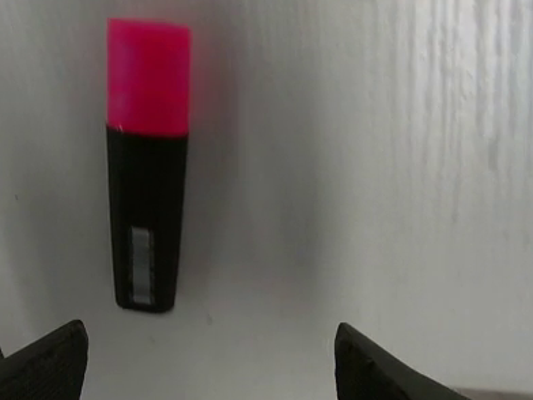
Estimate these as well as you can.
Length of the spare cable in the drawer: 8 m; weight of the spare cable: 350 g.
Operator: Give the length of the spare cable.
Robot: 8 m
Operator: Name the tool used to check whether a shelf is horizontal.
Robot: A spirit level
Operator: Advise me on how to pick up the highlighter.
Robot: Grip gently across its narrow sides.
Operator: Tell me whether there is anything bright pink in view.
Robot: Yes, there is something bright pink in view.
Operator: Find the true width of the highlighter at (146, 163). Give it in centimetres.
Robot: 2.6
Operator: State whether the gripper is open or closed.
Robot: The gripper is open.
